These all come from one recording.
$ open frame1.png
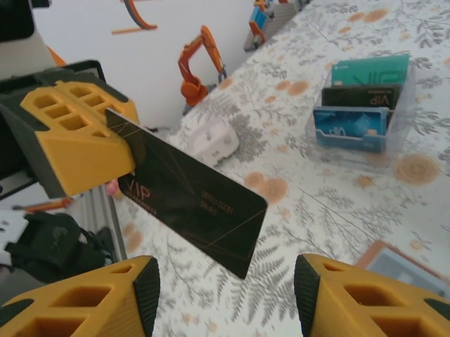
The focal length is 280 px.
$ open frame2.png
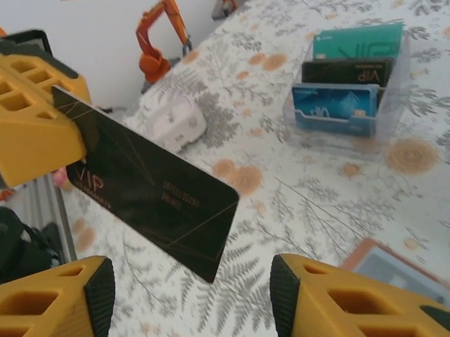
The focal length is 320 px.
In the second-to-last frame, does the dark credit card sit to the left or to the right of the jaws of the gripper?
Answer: Right
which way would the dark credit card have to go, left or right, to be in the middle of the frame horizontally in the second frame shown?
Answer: Left
